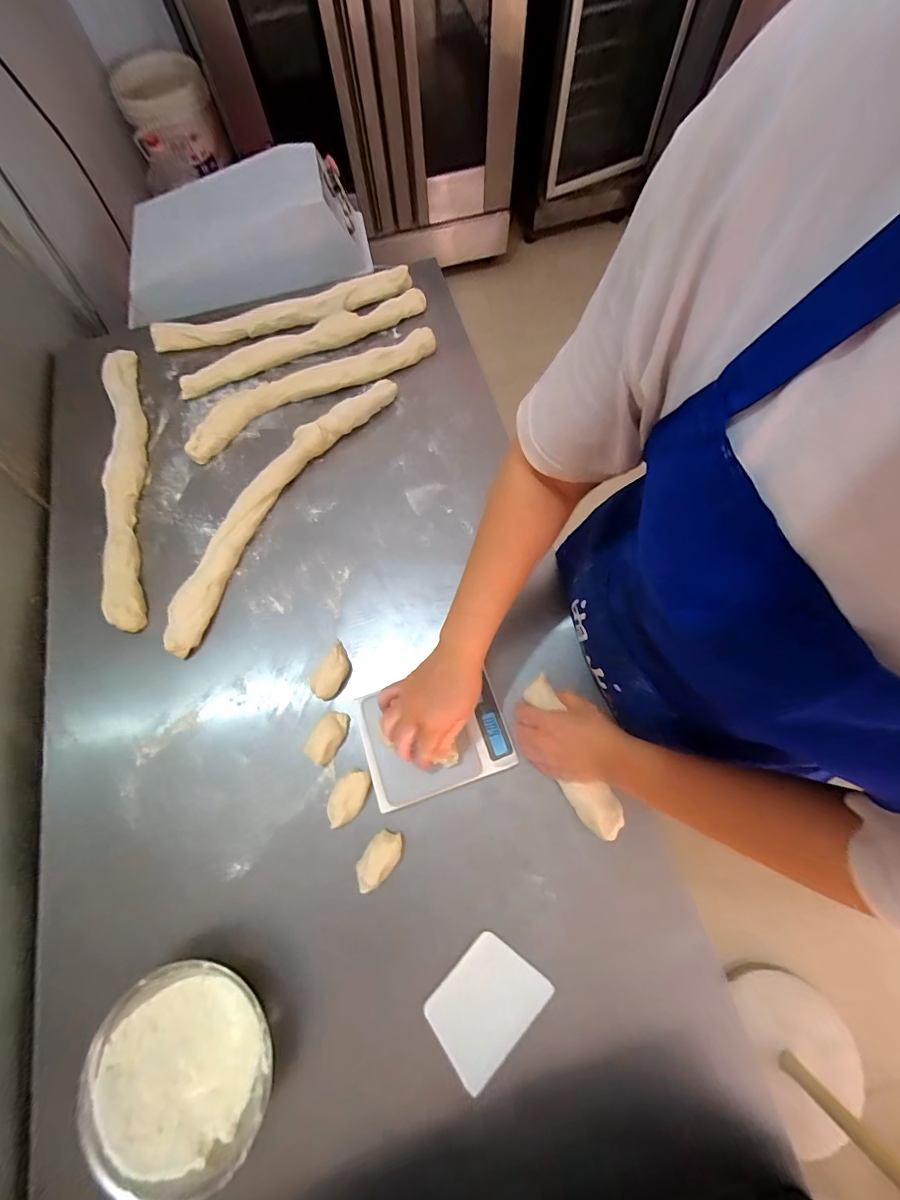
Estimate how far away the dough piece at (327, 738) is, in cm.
54.8
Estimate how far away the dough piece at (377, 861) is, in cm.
49.4
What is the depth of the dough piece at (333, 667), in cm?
57.9
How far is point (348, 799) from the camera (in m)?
0.507
